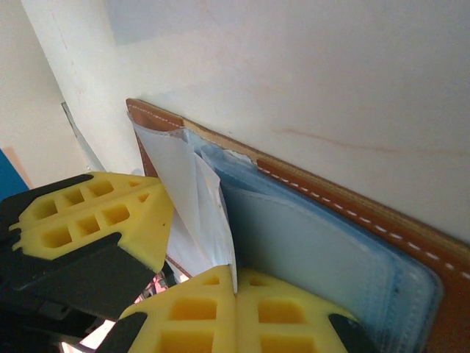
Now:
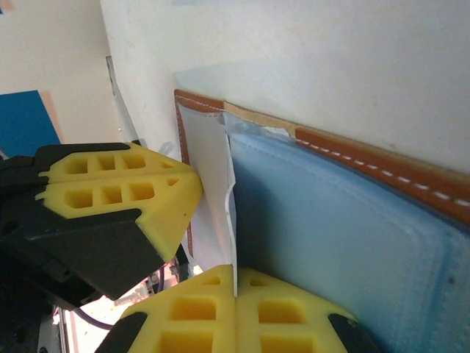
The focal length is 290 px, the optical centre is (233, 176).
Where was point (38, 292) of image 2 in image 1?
moved
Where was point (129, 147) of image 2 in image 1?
[92, 176]
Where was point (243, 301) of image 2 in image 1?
on the gripper
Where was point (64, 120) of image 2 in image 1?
[32, 170]
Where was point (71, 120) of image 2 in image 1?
[38, 169]
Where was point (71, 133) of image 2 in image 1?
[41, 181]
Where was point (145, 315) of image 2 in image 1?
on the gripper
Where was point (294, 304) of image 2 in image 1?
on the gripper
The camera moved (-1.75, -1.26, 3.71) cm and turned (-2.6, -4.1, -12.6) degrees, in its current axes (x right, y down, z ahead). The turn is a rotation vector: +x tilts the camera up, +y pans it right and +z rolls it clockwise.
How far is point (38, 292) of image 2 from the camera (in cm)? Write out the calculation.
Match in image 1: it moved, so can't triangulate
Depth ≈ 12.1 cm
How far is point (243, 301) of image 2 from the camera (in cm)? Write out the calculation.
Match in image 1: it moves with the camera, so can't triangulate
Depth ≈ 6.8 cm
